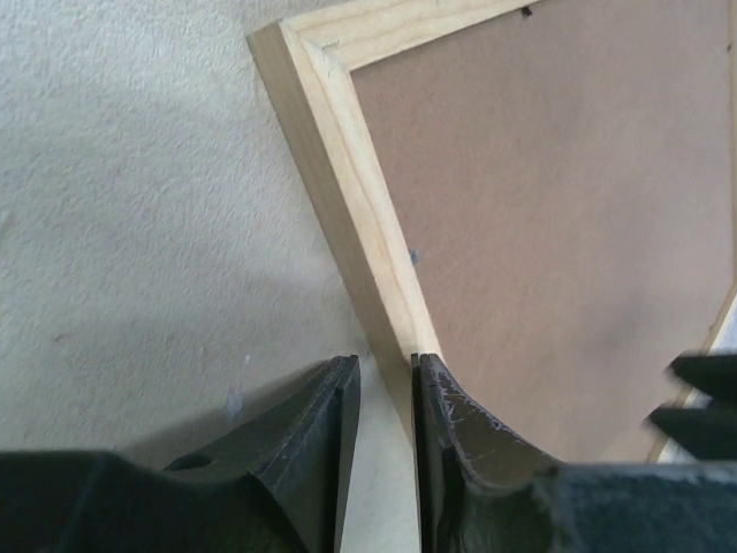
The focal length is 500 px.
Pixel (x=589, y=421) is how far from the camera? 26.3 cm
What's the straight distance from pixel (x=589, y=421) over to the light-wood rail at pixel (x=357, y=196)? 20.8 cm
does the light-wood rail at pixel (x=357, y=196) sit further than 8.9 cm away from the lens
(yes/no) yes
the depth at pixel (x=606, y=358)? 26.9 cm
